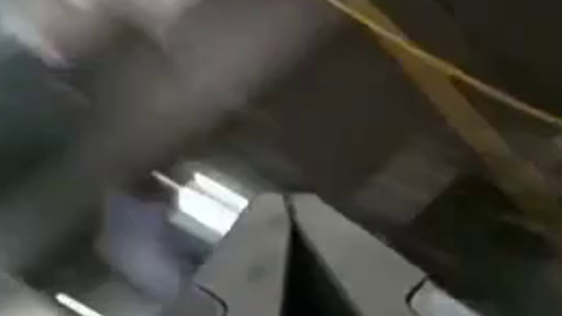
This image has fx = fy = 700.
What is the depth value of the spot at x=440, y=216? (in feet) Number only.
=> 9.2
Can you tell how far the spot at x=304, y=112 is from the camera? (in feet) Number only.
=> 9.3
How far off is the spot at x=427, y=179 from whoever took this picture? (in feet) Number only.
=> 9.2
